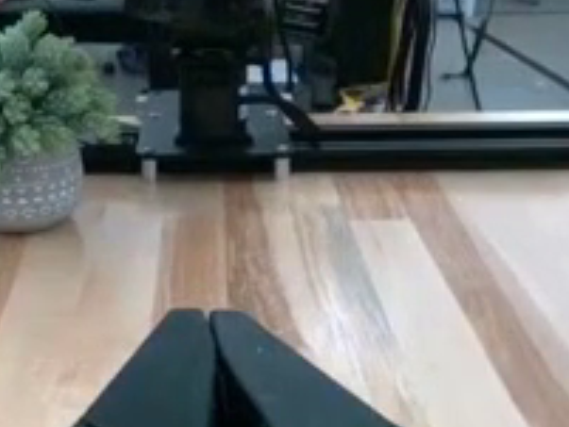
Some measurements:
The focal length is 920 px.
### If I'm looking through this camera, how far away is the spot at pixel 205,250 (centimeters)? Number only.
61.3

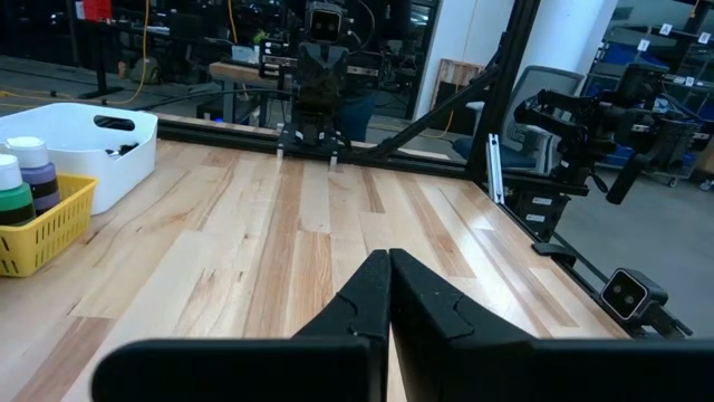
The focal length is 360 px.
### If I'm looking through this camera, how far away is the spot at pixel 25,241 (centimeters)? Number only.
29.0

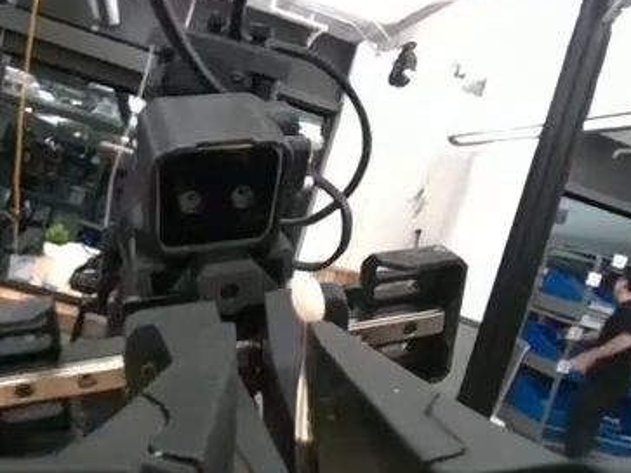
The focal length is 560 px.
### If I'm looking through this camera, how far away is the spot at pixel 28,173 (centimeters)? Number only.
430.0

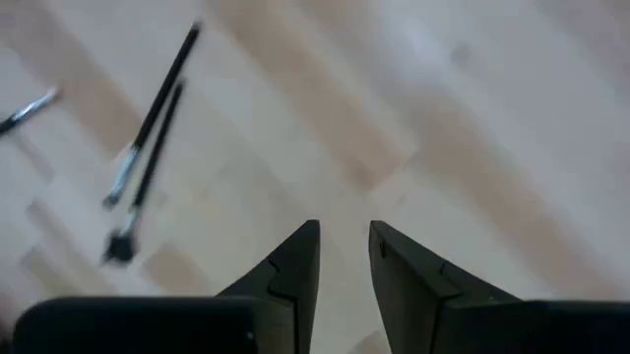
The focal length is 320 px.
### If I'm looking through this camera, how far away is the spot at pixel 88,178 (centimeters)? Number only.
25.3

